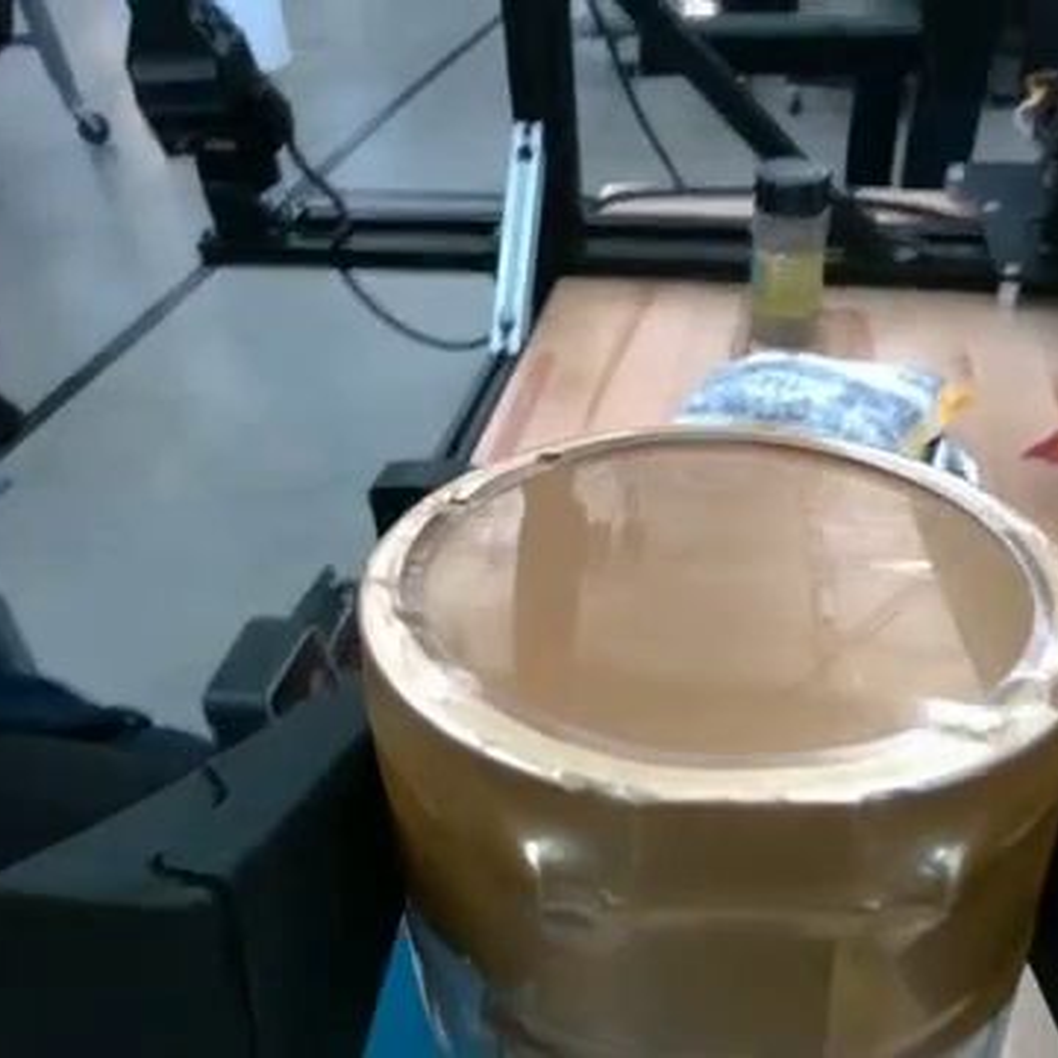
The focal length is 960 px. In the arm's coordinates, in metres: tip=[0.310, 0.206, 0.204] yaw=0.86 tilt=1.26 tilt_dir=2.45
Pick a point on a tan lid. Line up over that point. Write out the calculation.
Tan lid: at (700, 615)
Going straight down, the gripper lands at: (702, 694)
Error right in the picture ≈ -0.001 m
Error up in the picture ≈ -0.007 m, after correcting for the viewing angle (in raw pixels, the point is above the landing spot)
Picture right, in the arm's axes = (cos(yaw), sin(yaw)) = (cos(0.86), sin(0.86)) = (0.652, 0.758)
Picture up, in the arm's axes = (-sin(yaw), cos(yaw)) = (-0.758, 0.652)
Move = error right × picture right + error up × picture up = -0.001 × (0.652, 0.758) + (-0.007) × (-0.758, 0.652) = (0.005, -0.005) m
Target = tip + move = (0.310, 0.206) + (0.005, -0.005) = (0.315, 0.201) m
Length of the move = √(0.005² + (-0.005)²) = 0.007 m
Lined up before the move (within 0.02 m)? 0.007 < 0.02, so yes
